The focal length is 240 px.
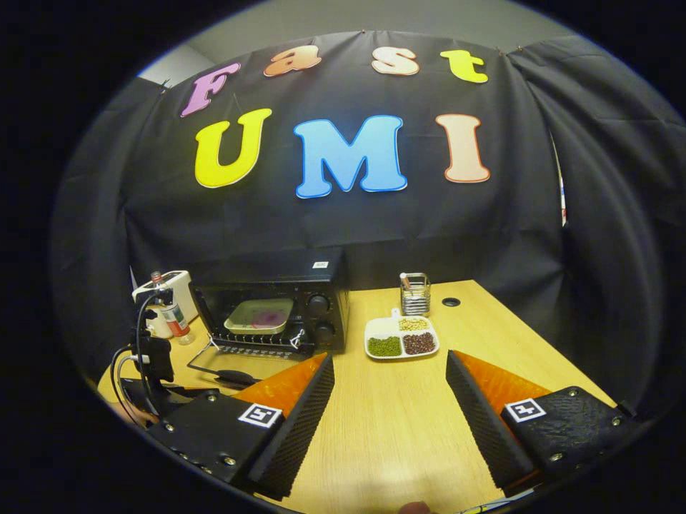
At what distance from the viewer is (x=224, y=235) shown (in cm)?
75.2

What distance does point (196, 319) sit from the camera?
23.78 inches

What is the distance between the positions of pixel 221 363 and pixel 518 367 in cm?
59.8

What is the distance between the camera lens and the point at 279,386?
3.99 inches

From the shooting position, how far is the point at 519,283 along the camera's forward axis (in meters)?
0.656

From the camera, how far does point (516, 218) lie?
61.8 cm

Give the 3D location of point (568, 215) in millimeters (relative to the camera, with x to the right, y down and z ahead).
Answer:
(815, -188, 525)

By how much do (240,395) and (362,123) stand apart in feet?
2.529

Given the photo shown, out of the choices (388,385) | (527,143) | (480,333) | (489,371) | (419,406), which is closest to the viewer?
(489,371)

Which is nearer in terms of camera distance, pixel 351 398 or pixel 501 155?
pixel 351 398

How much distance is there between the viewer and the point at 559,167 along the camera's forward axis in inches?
19.94

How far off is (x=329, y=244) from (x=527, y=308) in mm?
805

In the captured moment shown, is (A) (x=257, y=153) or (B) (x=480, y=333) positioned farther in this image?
(A) (x=257, y=153)

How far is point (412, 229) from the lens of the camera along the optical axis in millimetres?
684

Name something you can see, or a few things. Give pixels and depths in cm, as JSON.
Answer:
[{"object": "metal holder", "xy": [415, 293], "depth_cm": 55.6}, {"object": "oven", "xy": [316, 286], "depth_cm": 40.7}]

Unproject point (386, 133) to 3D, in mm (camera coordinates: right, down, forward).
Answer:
(115, -440, 611)

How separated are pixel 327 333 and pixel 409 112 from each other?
2.487 feet

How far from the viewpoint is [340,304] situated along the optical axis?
1.451ft
